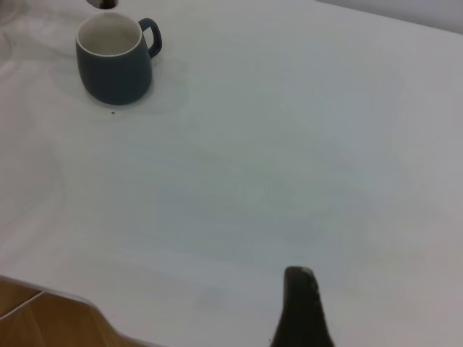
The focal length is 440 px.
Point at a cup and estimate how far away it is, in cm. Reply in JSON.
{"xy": [114, 56], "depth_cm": 53.0}
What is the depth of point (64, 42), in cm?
65.6
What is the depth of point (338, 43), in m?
0.684
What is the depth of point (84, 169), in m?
0.544
